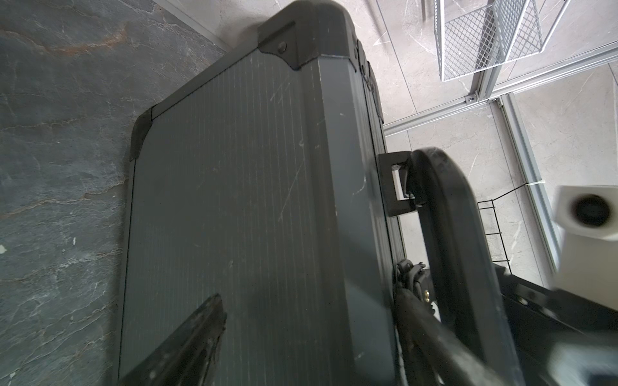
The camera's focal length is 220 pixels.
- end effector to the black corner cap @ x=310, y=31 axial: 0.076 m
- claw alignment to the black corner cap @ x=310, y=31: right: 0.001 m, up: 0.105 m
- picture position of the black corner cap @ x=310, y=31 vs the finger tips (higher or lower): higher
